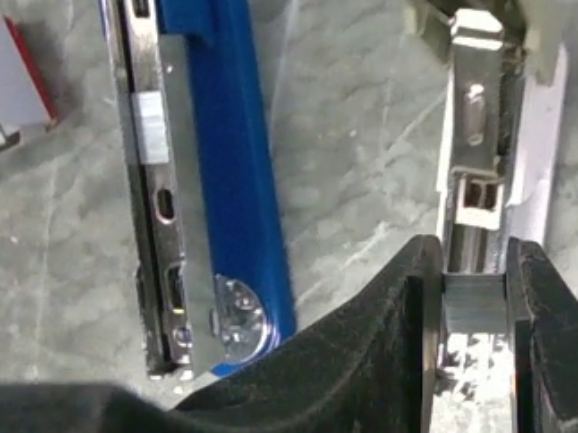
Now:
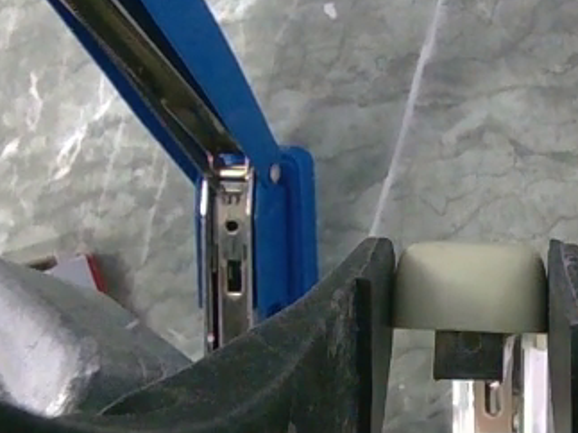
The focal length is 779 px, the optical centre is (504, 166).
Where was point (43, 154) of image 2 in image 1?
out of view
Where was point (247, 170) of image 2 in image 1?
out of view
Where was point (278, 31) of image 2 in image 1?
out of view
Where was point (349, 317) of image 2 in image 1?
on the gripper
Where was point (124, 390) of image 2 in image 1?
on the gripper
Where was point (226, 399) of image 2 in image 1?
on the gripper
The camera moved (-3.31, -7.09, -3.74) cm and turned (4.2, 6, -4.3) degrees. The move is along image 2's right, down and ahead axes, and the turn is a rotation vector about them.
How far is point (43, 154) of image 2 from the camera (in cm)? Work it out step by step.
Same point in image 1: out of view, so can't triangulate
Estimated depth ≈ 26.6 cm
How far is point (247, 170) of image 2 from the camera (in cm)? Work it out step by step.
Same point in image 1: out of view, so can't triangulate
Estimated depth ≈ 22.9 cm
